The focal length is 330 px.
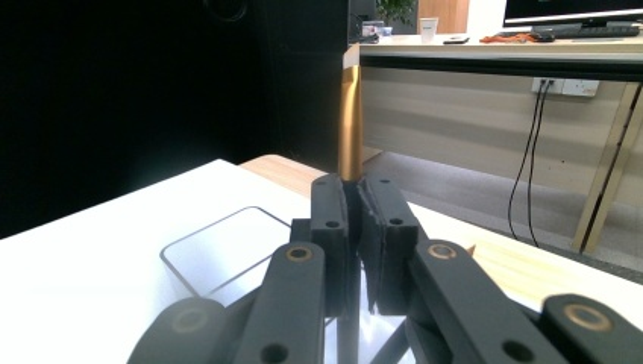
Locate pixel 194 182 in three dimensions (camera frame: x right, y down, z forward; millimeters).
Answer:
(-180, 2, 470)

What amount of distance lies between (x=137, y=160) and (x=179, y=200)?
0.934 metres

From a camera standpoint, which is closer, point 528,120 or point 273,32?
point 528,120

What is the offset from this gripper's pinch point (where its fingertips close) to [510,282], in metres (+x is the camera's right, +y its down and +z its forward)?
(0.157, 0.082, 0.174)

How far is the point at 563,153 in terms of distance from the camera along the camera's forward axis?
1.127 m

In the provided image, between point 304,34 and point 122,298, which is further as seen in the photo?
point 304,34

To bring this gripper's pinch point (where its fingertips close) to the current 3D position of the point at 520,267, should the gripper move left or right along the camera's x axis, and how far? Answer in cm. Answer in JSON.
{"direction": "right", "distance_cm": 17.5}

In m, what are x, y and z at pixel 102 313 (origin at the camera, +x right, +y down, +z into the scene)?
(-0.178, 0.107, 0.265)

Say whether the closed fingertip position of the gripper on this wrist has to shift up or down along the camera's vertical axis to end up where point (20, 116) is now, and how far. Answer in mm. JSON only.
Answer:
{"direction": "up", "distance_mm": 195}

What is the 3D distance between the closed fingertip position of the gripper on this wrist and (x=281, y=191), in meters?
0.320

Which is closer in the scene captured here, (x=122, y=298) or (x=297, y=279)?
(x=297, y=279)

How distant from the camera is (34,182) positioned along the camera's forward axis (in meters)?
1.007

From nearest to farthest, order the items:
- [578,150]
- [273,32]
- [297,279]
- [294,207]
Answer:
1. [297,279]
2. [294,207]
3. [578,150]
4. [273,32]

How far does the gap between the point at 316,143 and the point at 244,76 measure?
0.439 meters

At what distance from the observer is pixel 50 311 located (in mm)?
272

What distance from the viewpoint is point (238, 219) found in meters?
0.195

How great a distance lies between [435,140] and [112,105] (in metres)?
1.239

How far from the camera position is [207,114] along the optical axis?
137.6cm

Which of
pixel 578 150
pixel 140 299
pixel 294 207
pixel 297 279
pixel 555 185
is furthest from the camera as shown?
pixel 555 185

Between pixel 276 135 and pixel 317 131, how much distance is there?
0.830 ft

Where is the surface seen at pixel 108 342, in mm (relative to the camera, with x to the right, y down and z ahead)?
(-156, 118, 241)

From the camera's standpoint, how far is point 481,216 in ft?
4.728

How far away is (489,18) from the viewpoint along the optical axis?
2.778m

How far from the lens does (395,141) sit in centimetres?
155.7

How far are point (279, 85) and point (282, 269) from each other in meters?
1.458

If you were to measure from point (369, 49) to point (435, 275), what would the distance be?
1.428 metres

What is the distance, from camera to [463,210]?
1493mm
